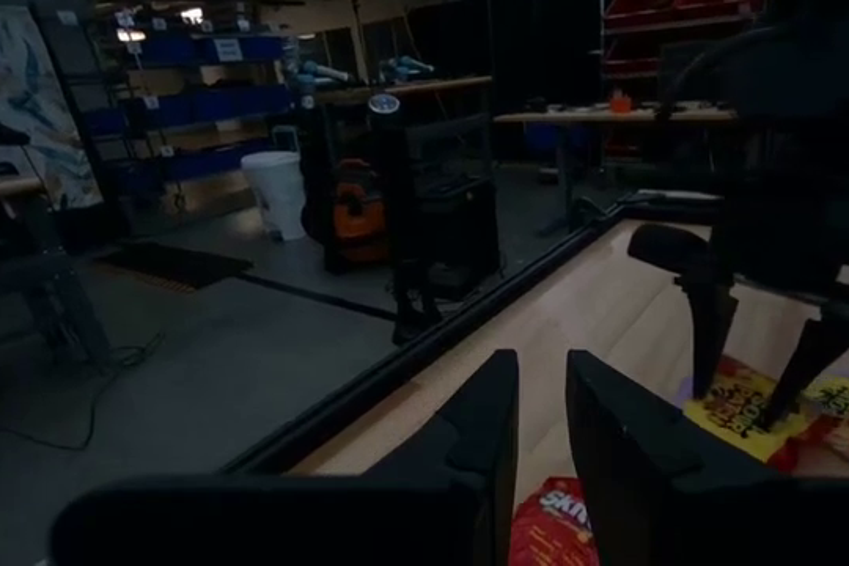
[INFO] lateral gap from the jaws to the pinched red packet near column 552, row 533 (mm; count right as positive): +15
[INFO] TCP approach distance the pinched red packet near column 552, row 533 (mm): 105
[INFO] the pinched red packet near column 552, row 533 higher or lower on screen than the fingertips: lower
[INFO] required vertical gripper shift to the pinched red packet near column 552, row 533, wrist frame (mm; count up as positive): -152
